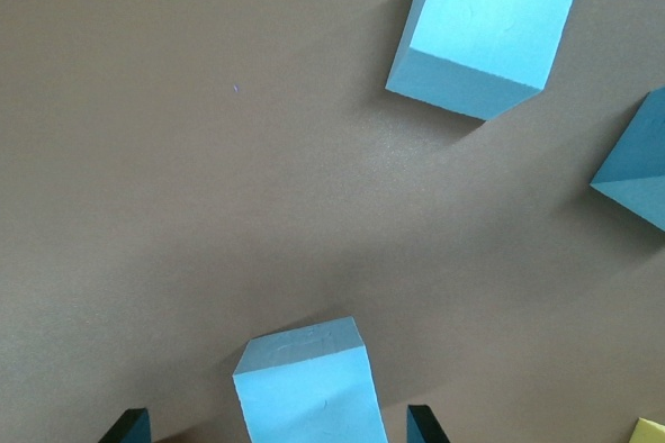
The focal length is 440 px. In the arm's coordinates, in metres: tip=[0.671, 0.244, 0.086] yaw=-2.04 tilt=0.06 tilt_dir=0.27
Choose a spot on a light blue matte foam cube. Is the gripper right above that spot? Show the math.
Light blue matte foam cube: at (303, 380)
Where the gripper would land: (285, 383)
Error right in the picture ≈ 0.008 m
Error up in the picture ≈ 0.001 m
Picture right, in the arm's axes = (cos(yaw), sin(yaw)) = (cos(-2.04), sin(-2.04)) = (-0.452, -0.892)
Picture up, in the arm's axes = (-sin(yaw), cos(yaw)) = (0.892, -0.452)
Move = error right × picture right + error up × picture up = 0.008 × (-0.452, -0.892) + 0.001 × (0.892, -0.452) = (-0.003, -0.008) m
New position = tip + move = (0.671, 0.244) + (-0.003, -0.008) = (0.668, 0.236) m
Length of the move = √((-0.003)² + (-0.008)²) = 0.009 m
Lined up (within 0.02 m)? 0.009 < 0.02, so yes
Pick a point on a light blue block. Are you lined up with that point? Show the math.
Light blue block: at (631, 175)
Where the gripper would land: (285, 383)
Error right in the picture ≈ 0.171 m
Error up in the picture ≈ 0.094 m
Picture right, in the arm's axes = (cos(yaw), sin(yaw)) = (cos(-2.04), sin(-2.04)) = (-0.452, -0.892)
Picture up, in the arm's axes = (-sin(yaw), cos(yaw)) = (0.892, -0.452)
Move = error right × picture right + error up × picture up = 0.171 × (-0.452, -0.892) + 0.094 × (0.892, -0.452) = (0.007, -0.195) m
New position = tip + move = (0.671, 0.244) + (0.007, -0.195) = (0.678, 0.049) m
Length of the move = √(0.007² + (-0.195)²) = 0.195 m
Lined up (within 0.02 m)? 0.195 ≥ 0.02, so no
